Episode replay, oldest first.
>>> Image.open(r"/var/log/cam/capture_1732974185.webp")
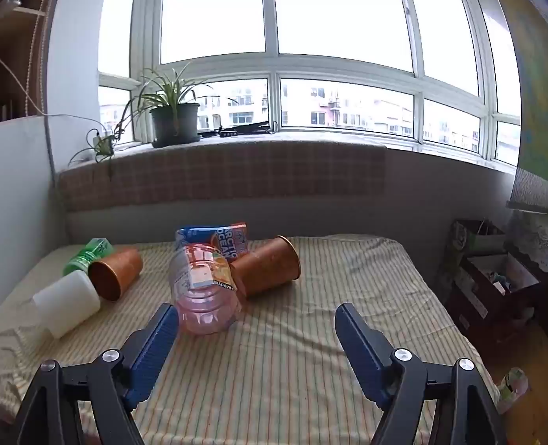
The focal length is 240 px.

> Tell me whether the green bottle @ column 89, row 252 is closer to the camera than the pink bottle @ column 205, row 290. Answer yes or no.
No.
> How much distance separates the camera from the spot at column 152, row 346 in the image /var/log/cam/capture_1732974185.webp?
0.076 m.
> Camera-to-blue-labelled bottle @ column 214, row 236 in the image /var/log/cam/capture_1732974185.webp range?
0.383 m.
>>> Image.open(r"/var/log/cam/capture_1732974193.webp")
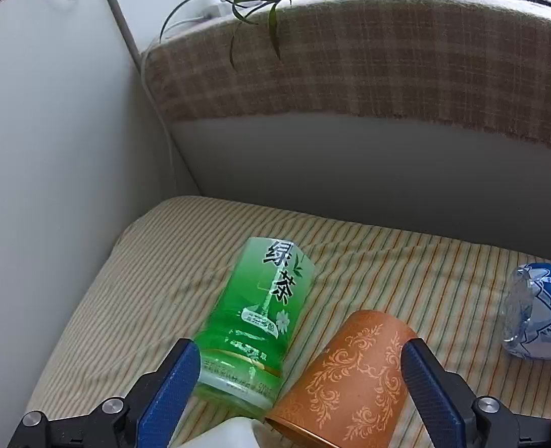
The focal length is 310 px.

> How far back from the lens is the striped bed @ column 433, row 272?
0.223 m.
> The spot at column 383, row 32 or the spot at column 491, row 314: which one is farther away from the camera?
The spot at column 383, row 32.
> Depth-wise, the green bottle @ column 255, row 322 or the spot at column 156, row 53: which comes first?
The green bottle @ column 255, row 322.
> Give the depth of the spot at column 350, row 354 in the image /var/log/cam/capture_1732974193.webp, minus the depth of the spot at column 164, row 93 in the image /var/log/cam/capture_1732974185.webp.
-0.418 m.
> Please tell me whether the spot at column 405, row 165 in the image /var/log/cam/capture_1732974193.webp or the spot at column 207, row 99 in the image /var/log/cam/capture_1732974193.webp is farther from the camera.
The spot at column 207, row 99 in the image /var/log/cam/capture_1732974193.webp.
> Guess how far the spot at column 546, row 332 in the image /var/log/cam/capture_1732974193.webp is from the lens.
0.118 m.
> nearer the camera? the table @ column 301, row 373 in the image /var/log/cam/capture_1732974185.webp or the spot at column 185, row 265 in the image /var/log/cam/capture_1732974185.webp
The table @ column 301, row 373 in the image /var/log/cam/capture_1732974185.webp.
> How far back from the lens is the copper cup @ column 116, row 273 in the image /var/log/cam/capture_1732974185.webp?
0.285 m.
